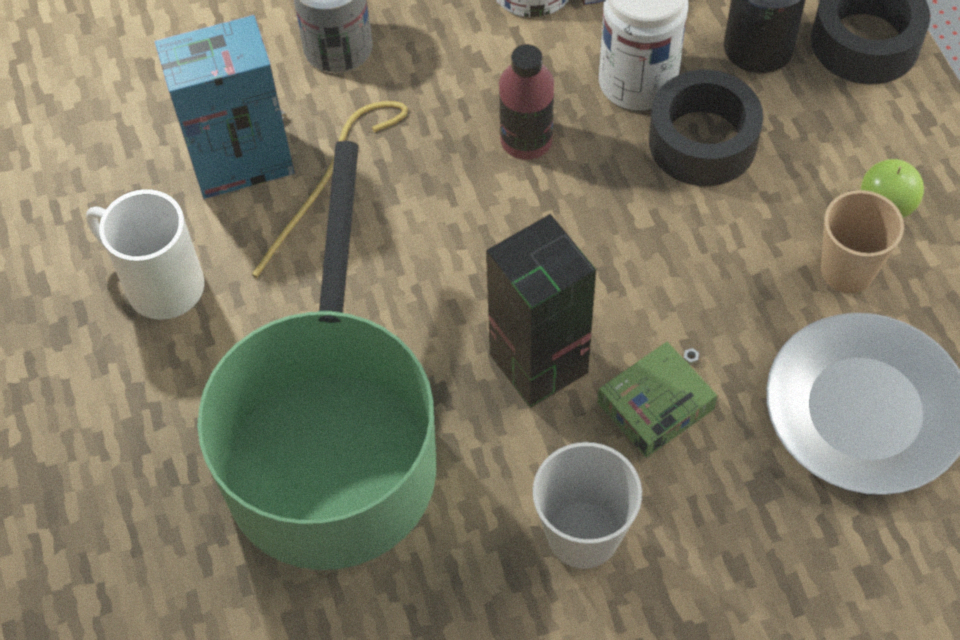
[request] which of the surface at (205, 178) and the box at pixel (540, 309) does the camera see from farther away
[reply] surface at (205, 178)
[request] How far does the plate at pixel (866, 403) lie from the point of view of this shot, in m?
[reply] 1.42
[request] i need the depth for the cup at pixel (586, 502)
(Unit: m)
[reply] 1.38
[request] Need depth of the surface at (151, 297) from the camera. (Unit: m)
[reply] 1.45
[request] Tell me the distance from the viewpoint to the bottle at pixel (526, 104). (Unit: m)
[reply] 1.49
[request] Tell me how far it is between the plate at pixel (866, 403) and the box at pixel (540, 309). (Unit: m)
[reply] 0.35
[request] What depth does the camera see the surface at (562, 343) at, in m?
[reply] 1.36
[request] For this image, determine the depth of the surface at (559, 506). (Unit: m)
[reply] 1.37
